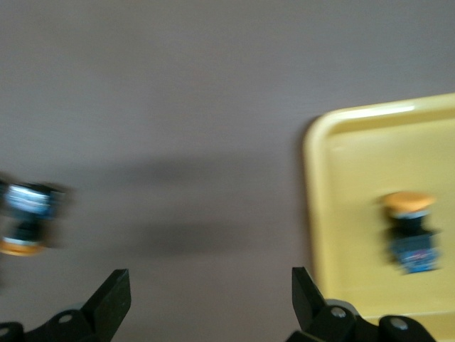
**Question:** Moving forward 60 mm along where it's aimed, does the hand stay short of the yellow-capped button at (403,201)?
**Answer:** Yes

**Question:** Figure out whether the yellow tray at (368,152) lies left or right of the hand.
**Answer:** Right

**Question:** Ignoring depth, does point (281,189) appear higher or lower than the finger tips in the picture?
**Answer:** Higher

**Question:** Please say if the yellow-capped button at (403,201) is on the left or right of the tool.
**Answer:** Right

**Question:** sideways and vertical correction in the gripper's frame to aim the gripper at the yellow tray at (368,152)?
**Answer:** Right 164 mm / up 65 mm

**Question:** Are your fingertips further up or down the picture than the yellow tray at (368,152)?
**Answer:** Down

